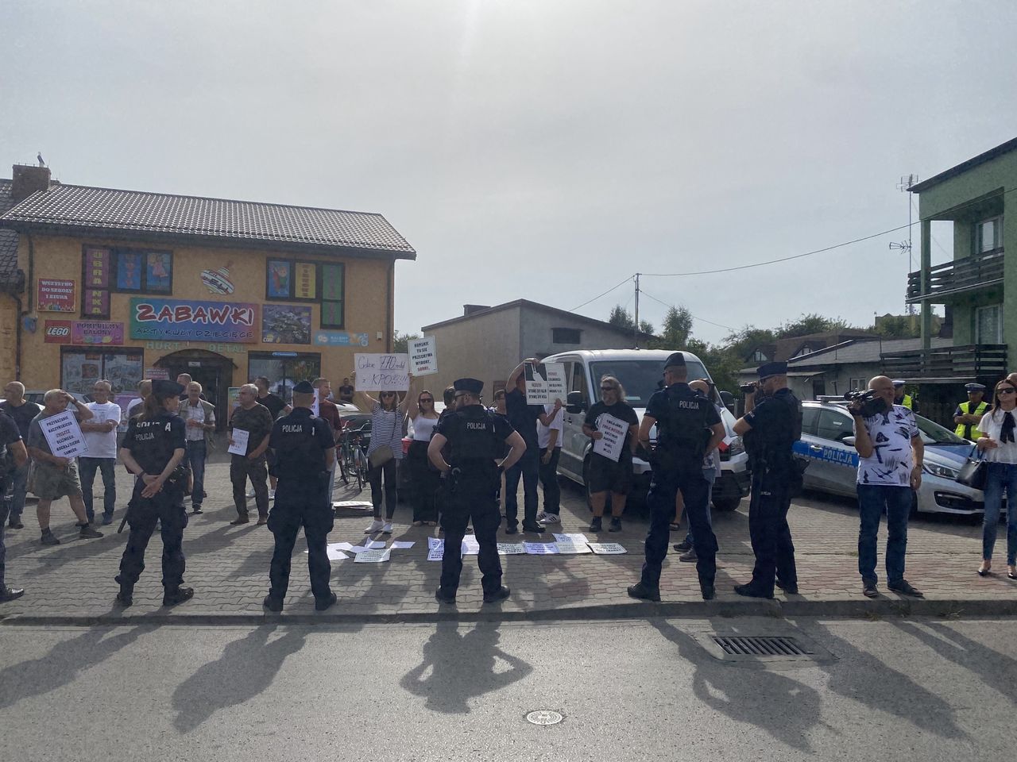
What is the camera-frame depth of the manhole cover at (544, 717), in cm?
398.4
